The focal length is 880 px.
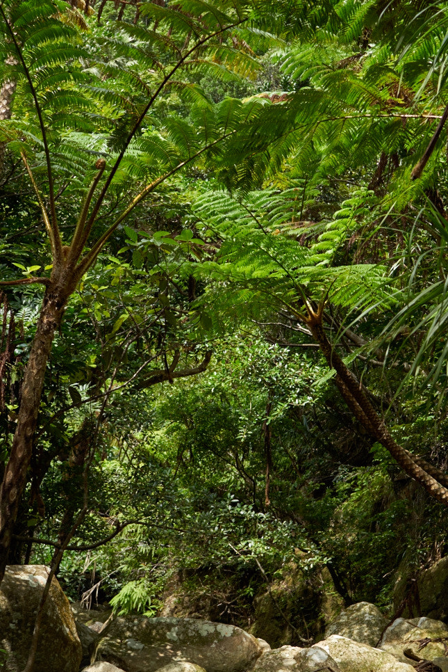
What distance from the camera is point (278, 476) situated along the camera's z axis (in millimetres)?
12087

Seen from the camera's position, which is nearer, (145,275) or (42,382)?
(42,382)

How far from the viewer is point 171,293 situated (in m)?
7.72

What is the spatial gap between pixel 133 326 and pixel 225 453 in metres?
4.60

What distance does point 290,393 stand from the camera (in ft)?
34.3

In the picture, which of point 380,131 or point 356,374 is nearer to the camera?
point 380,131

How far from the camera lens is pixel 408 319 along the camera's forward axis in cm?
420

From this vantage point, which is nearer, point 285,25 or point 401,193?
point 401,193

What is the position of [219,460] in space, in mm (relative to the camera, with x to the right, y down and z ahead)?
(-63, 1627, 11362)

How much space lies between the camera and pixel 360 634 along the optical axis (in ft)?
33.2

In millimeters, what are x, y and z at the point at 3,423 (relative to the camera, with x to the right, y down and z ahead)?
(-1803, 720, 7150)

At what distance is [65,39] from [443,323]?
279cm

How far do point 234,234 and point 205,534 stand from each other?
15.5 feet

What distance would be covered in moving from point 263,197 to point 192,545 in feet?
17.0

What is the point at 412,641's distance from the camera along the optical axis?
9619 mm

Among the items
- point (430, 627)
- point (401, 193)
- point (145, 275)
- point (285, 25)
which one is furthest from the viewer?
point (430, 627)

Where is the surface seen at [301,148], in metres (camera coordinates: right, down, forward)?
(0.44, -1.06, 5.05)

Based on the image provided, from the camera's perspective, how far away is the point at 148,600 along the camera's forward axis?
1077 centimetres

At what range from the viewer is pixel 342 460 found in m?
13.0

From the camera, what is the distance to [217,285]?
619 cm

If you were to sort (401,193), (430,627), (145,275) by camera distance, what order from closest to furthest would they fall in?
(401,193)
(145,275)
(430,627)

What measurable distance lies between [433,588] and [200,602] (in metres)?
3.17

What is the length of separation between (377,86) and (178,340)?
3188 millimetres
